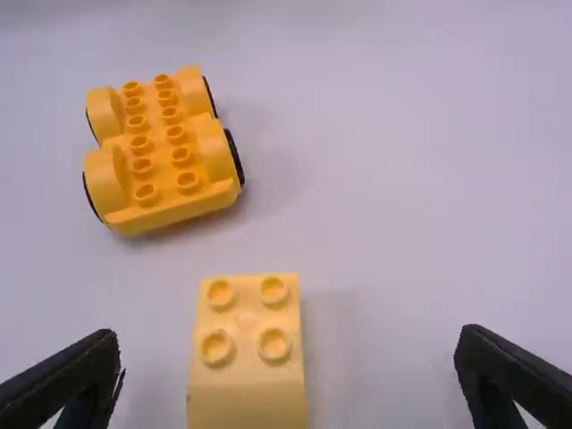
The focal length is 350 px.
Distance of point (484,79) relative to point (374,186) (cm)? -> The straight-line distance between point (374,186) and point (484,79) is 11.8 centimeters.
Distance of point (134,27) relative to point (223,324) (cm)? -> The straight-line distance between point (223,324) and point (134,27) is 28.3 centimeters.
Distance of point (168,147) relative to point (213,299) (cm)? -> The straight-line distance between point (213,299) and point (168,147) is 7.8 centimeters.
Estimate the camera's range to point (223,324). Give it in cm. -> In camera coordinates, point (223,324) has a depth of 10.2 centimeters.
